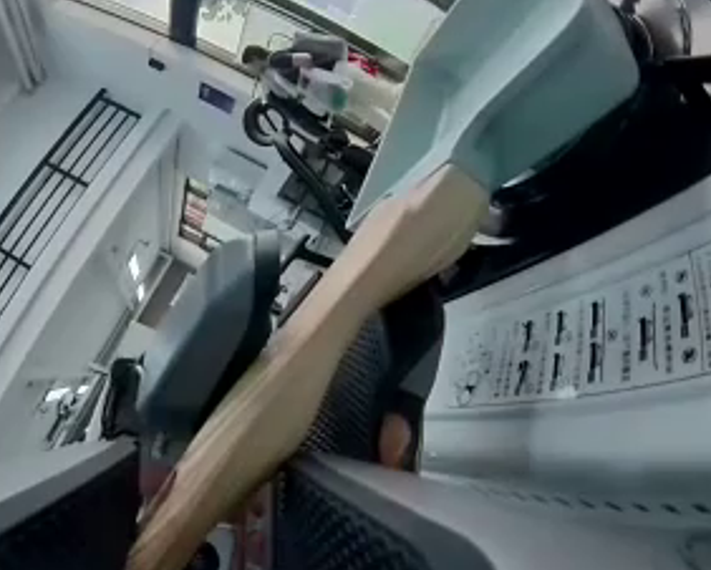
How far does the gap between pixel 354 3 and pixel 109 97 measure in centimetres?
362.2

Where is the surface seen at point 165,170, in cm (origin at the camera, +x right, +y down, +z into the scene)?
(-277.5, -176.2, 503.8)

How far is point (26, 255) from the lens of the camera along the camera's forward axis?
3.295 meters

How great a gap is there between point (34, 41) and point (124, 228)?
292.2cm

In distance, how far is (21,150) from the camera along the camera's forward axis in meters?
3.451

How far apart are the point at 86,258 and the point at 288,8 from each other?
11.564ft

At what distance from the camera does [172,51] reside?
134.71 inches

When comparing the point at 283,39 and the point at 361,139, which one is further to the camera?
the point at 361,139

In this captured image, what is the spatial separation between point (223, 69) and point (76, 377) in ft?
17.257

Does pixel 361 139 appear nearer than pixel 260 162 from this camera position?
Yes

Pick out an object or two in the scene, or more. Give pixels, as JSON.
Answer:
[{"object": "handle", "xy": [334, 334]}]

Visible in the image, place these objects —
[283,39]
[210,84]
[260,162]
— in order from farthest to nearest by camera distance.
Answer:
[260,162] > [210,84] > [283,39]

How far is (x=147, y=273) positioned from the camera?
20.200 feet

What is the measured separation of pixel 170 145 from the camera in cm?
455.2

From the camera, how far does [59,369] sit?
14.331ft

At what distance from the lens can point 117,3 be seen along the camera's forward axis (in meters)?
3.144

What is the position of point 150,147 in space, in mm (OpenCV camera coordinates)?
(-2583, -1835, 4242)

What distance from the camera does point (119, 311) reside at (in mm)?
5816
